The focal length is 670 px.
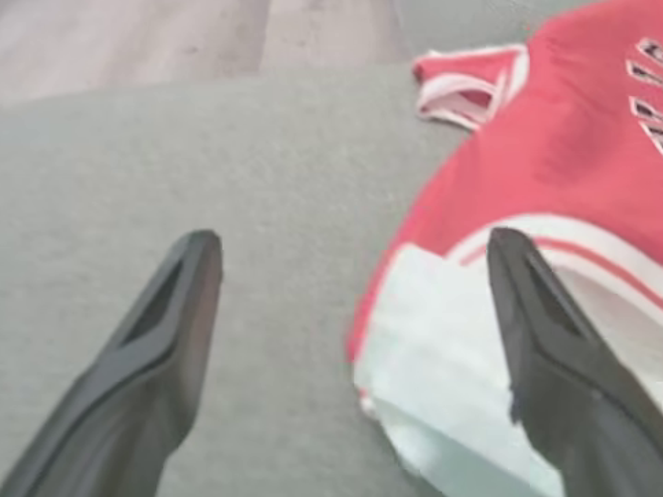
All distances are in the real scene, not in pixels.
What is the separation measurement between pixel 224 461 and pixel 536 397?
0.395 feet

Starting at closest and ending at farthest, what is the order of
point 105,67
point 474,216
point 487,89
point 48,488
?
point 48,488, point 474,216, point 487,89, point 105,67

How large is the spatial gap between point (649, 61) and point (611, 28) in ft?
0.08

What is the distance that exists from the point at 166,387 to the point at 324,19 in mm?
1401

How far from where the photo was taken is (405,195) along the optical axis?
0.26m

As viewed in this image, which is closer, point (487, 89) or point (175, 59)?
point (487, 89)

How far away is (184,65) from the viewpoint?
1.27m

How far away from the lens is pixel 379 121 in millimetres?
313

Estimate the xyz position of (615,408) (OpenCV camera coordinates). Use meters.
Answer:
(0.031, 0.017, 0.073)

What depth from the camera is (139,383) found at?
0.08m

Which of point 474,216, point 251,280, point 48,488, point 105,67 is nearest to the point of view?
point 48,488

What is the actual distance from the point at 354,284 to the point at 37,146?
0.21 meters

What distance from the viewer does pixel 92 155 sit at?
0.32 m

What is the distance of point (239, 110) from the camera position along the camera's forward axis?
342 millimetres

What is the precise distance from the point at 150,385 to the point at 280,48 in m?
1.28

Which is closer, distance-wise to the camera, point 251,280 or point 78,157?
point 251,280

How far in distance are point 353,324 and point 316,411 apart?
27 mm

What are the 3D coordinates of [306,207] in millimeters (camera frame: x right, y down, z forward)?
(-9, -16, 265)

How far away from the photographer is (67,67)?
130.9 centimetres

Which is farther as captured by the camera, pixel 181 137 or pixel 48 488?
pixel 181 137

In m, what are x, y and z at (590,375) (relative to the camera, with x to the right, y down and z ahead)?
(0.029, 0.014, 0.076)

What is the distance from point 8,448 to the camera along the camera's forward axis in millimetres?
199

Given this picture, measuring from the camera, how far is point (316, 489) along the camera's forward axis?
0.17 metres
